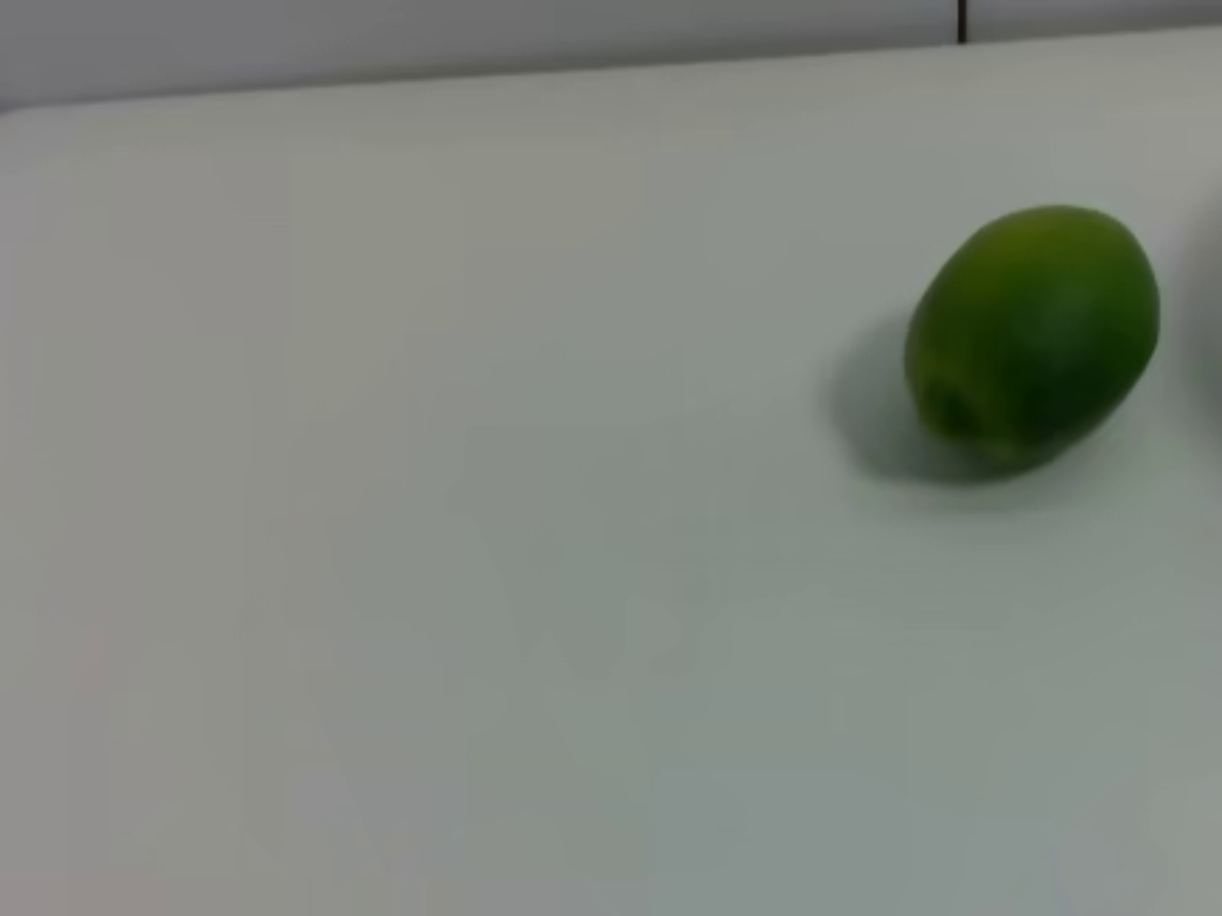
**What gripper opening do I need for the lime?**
2.9 inches

